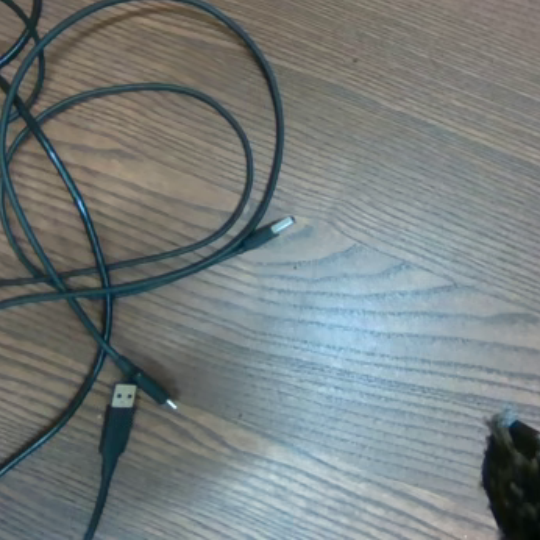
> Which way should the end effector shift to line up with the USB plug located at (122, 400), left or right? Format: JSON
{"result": "left"}
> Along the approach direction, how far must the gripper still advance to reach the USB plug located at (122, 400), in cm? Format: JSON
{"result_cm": 13.7}
